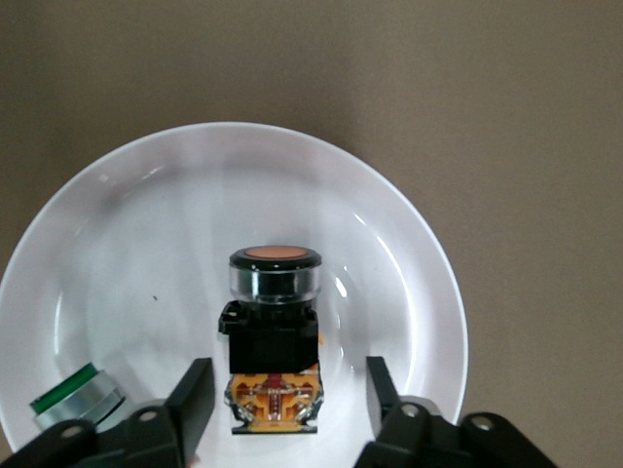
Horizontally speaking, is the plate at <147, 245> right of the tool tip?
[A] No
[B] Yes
[A] No
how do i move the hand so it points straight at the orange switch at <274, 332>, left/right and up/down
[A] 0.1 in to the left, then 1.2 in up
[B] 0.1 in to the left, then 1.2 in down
[A] 0.1 in to the left, then 1.2 in up
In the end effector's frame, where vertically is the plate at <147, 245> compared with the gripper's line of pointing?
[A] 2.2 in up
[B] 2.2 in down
[A] 2.2 in up
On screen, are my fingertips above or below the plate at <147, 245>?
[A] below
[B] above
[A] below
